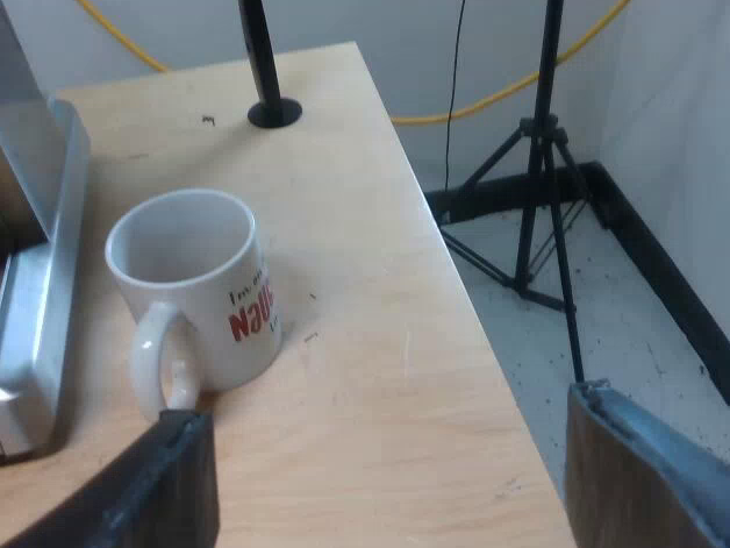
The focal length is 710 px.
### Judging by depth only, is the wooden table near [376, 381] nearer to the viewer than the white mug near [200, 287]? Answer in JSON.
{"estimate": false}

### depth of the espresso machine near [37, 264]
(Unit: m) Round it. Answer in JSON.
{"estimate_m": 0.44}

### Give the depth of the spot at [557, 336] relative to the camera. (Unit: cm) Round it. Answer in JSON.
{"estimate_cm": 137}

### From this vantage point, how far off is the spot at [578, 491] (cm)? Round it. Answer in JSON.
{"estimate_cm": 11}

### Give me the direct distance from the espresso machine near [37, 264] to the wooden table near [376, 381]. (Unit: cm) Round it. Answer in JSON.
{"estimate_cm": 22}

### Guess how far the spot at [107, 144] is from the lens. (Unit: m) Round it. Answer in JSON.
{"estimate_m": 0.63}

